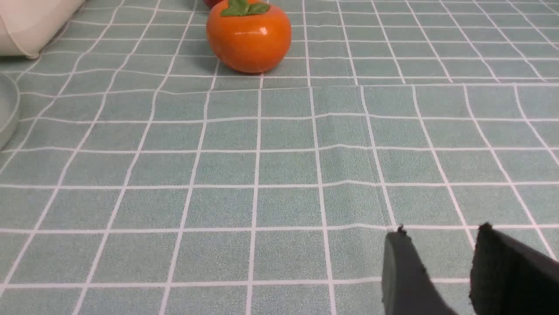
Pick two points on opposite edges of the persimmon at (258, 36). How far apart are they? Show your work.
Physical size ≈ 8.3 cm
Endpoints: (207, 36), (291, 36)
Apparent size = 291 - 207 = 84 px
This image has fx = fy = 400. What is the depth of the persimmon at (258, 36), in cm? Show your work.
Distance from the camera = focal length · physical size / apparent size = 400 · 8.3 / 84 = 39.5 cm
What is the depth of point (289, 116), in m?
0.36
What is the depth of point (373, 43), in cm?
46.1
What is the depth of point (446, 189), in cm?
29.3
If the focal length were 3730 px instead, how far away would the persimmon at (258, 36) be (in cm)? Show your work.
Distance from the camera = focal length · physical size / apparent size = 3730 · 8.3 / 84 = 368.6 cm
